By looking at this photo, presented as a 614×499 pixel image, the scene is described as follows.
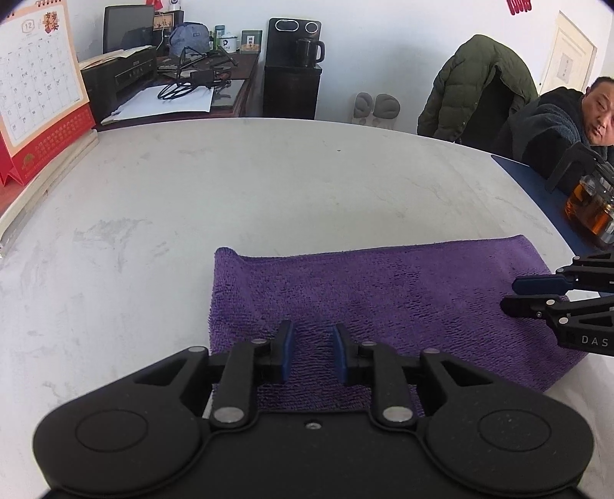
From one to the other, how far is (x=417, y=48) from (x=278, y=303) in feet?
6.51

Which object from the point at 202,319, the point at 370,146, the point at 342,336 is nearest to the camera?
the point at 342,336

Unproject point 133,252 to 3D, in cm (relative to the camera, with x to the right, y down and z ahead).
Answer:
(-14.5, -0.9, 19.9)

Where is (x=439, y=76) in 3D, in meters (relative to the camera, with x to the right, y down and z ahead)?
(0.515, -0.759, 0.895)

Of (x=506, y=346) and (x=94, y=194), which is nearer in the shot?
(x=506, y=346)

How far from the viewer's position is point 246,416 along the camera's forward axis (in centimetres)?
5.9

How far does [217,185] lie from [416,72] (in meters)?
1.88

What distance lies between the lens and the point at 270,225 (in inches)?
9.41

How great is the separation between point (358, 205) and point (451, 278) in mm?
114

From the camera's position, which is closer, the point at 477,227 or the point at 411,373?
the point at 411,373

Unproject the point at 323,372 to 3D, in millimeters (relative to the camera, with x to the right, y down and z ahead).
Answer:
(6, 60, 151)

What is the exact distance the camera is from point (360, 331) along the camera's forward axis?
172 millimetres

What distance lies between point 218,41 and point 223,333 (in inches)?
67.99

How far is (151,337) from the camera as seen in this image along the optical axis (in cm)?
15.6

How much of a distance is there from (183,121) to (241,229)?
291 millimetres

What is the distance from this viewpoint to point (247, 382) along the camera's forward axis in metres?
0.07

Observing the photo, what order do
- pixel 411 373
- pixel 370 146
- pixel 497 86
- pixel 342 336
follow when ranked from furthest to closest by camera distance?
pixel 497 86 → pixel 370 146 → pixel 342 336 → pixel 411 373

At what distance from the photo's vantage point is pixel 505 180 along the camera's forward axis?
1.309ft

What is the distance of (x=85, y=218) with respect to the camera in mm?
219

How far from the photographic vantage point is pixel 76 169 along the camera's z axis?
0.28 meters

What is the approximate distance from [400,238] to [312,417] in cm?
21.3

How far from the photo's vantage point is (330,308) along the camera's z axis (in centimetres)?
18.2

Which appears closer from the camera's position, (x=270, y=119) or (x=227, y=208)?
(x=227, y=208)
